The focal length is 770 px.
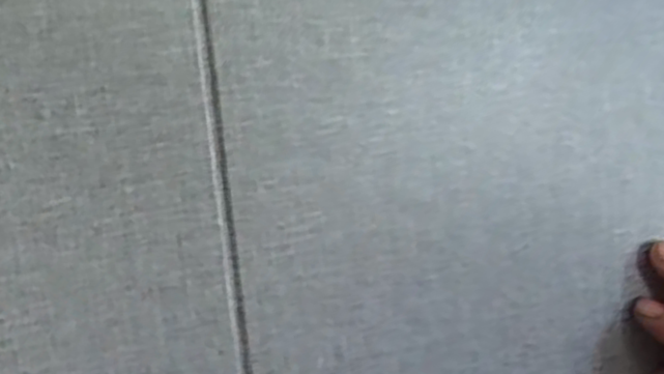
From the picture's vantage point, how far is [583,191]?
0.36 metres

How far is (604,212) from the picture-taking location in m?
0.36

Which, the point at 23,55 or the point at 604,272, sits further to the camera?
the point at 604,272

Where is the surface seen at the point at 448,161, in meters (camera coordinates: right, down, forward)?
(0.051, -0.011, 0.334)

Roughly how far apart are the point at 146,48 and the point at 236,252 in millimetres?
88

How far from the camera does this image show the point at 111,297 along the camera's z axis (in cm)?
30.2

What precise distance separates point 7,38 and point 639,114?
0.28 meters

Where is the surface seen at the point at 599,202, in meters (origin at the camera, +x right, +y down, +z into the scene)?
(0.126, 0.007, 0.359)

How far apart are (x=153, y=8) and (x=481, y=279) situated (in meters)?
0.18

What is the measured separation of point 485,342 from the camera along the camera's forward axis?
0.35m

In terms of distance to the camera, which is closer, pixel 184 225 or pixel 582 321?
pixel 184 225

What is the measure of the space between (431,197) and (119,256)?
132mm

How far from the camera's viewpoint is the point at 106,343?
304 millimetres

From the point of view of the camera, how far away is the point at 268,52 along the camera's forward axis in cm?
30.8

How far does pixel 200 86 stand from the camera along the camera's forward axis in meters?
0.30

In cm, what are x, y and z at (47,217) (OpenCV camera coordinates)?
(-10.7, 1.1, 29.2)

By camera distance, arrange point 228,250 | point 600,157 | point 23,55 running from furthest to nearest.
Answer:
point 600,157, point 228,250, point 23,55

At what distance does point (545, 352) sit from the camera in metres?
0.36

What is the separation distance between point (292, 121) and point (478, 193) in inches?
3.51

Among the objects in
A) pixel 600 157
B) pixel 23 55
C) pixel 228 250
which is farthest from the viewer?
pixel 600 157

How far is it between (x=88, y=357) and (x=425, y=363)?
14.2 cm

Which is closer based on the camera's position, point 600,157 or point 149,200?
point 149,200

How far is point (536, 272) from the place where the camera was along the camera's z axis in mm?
354
